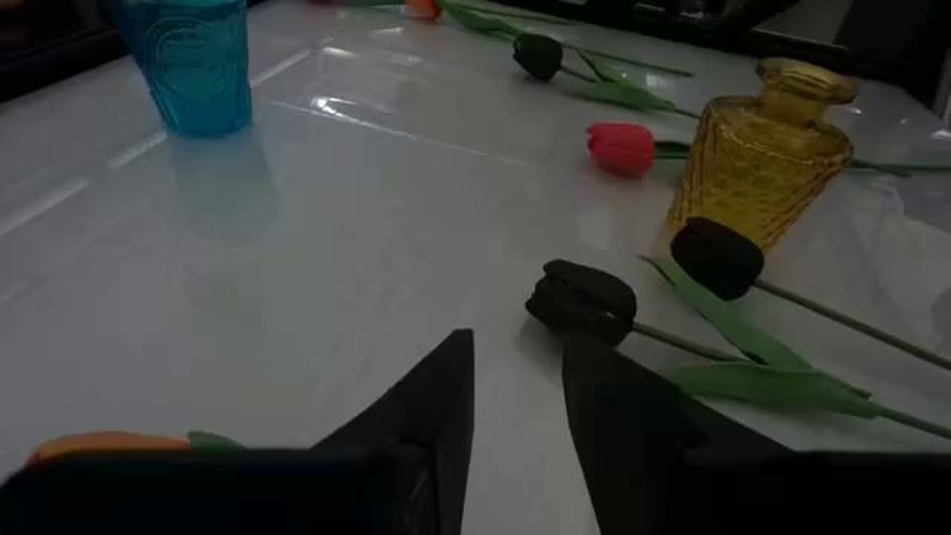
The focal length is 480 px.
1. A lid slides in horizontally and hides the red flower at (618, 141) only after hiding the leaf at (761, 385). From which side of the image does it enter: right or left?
right
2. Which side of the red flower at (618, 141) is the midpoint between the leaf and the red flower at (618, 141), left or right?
right
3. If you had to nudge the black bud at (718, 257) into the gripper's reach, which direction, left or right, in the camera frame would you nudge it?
left
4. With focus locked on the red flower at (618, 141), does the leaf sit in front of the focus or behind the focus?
in front of the focus
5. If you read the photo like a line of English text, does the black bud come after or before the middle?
after
